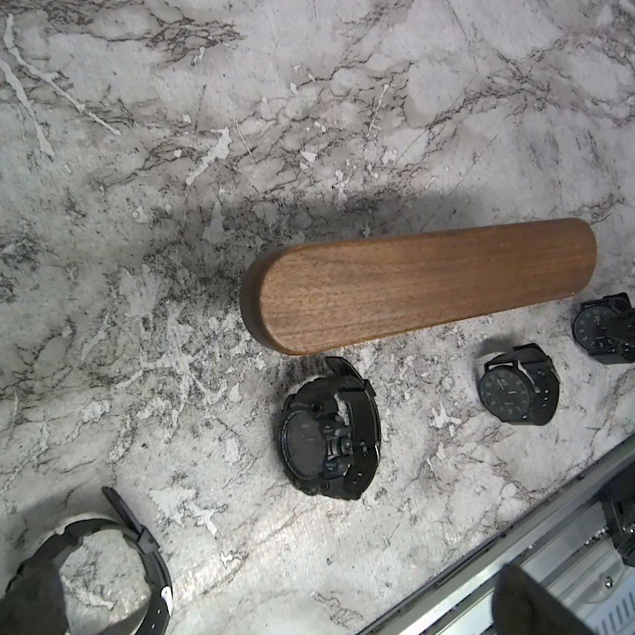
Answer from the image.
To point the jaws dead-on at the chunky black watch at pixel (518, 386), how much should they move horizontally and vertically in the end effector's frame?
right: 18.4 cm and down: 8.6 cm
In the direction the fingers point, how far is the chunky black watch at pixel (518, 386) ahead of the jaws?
20.9 cm
